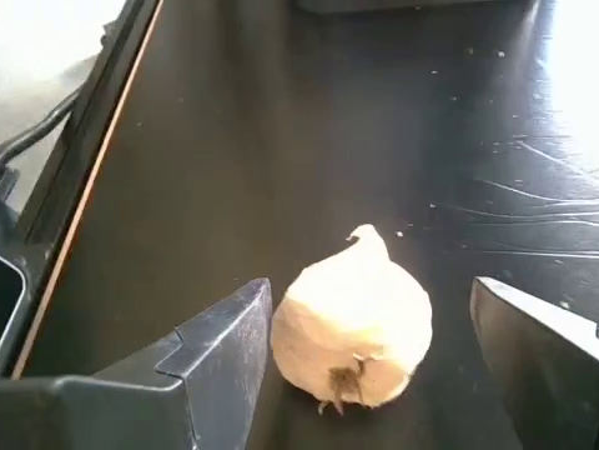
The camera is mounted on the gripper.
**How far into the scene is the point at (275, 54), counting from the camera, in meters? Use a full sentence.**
The point at (275, 54) is at a depth of 0.239 m.

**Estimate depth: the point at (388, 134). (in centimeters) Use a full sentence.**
Along the camera's viewing axis, the point at (388, 134) is 19.5 cm out.

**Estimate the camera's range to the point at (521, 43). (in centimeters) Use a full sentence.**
Seen from the camera, the point at (521, 43) lies at a depth of 23.1 cm.

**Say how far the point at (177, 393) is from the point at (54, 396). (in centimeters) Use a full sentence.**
A string stretched from the point at (177, 393) to the point at (54, 396) would measure 2.3 cm.

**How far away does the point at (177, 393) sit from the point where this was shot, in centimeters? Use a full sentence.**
The distance between the lens and the point at (177, 393) is 5.7 cm.

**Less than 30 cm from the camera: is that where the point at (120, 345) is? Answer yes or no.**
yes

